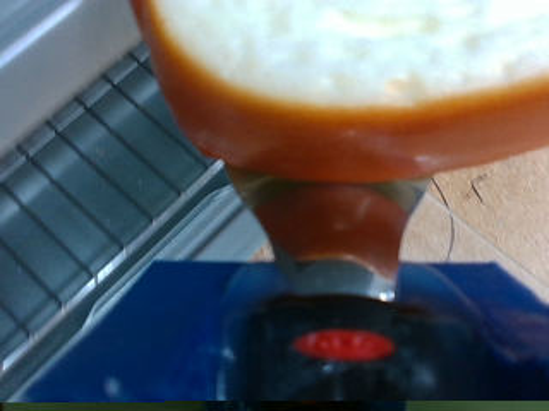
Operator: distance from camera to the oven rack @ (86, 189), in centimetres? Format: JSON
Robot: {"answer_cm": 24.9}
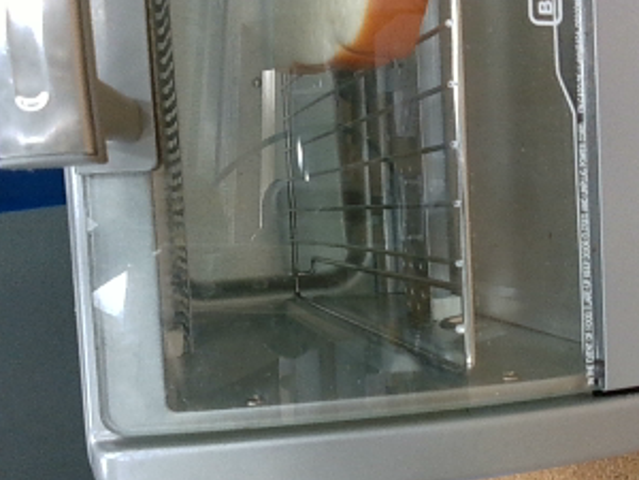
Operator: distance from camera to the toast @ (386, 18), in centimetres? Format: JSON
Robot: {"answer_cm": 20.6}
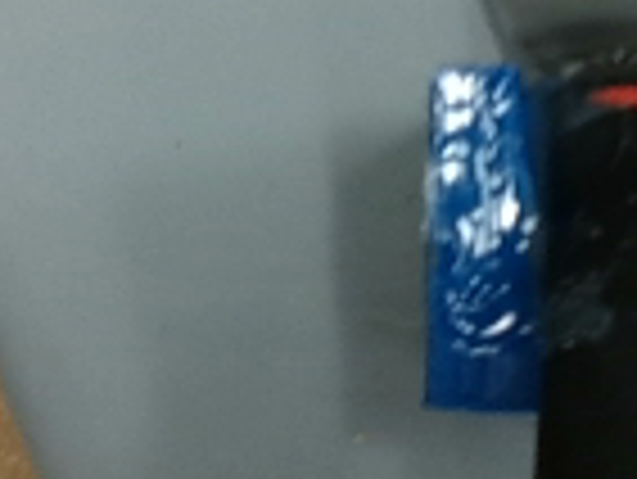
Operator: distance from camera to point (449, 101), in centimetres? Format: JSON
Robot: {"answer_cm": 16.1}
